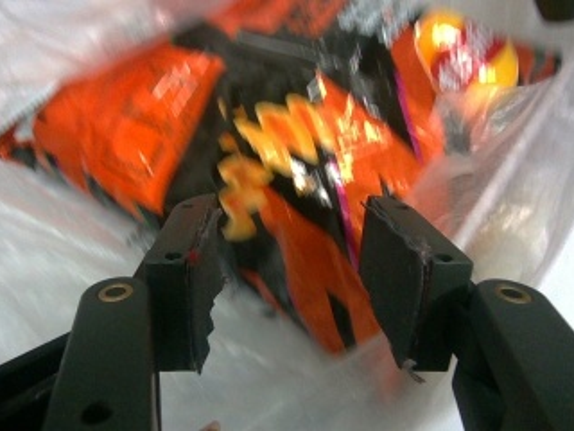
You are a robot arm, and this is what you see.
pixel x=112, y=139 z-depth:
17.7 cm.
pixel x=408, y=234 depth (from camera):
8.0 cm.
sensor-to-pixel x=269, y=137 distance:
16.5 cm.
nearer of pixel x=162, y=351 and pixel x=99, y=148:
Pixel x=162, y=351.
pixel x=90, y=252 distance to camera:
18.4 cm.
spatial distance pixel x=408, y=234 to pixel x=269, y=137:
9.8 cm.
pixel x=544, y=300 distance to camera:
6.7 cm.
